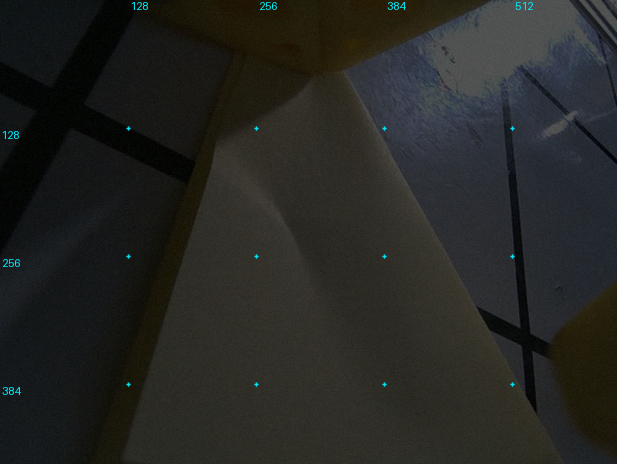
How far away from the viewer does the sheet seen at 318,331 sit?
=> 6.8 centimetres
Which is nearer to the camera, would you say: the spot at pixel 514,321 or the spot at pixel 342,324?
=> the spot at pixel 342,324
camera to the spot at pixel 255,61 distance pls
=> 8.1 centimetres
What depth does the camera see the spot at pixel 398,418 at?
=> 7.1 centimetres
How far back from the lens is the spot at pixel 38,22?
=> 6.2 centimetres
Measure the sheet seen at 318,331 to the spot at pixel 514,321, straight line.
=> 5.8 centimetres
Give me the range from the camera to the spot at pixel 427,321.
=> 8.3 centimetres
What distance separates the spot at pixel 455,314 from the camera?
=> 8.9 centimetres
